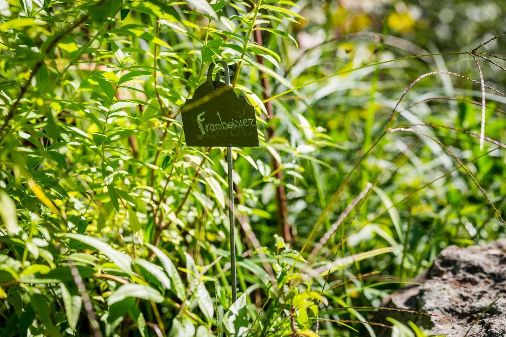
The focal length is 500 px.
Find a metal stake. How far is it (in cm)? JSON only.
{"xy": [229, 182], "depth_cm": 53.9}
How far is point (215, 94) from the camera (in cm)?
51.3
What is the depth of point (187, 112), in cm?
52.6
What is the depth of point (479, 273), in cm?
68.7
